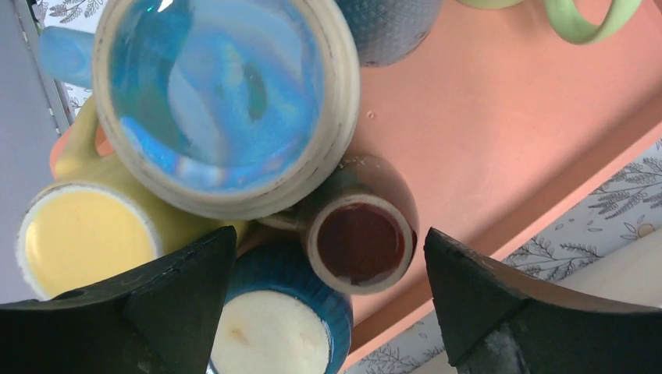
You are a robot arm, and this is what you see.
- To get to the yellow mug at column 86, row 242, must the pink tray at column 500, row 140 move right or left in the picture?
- left
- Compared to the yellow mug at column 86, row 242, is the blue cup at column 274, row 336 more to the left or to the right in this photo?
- right
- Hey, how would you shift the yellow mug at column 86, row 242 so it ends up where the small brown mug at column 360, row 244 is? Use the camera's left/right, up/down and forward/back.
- right 10.1 centimetres; down 0.2 centimetres; forward 1.1 centimetres
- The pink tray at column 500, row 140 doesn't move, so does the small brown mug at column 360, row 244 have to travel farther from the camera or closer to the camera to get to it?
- farther
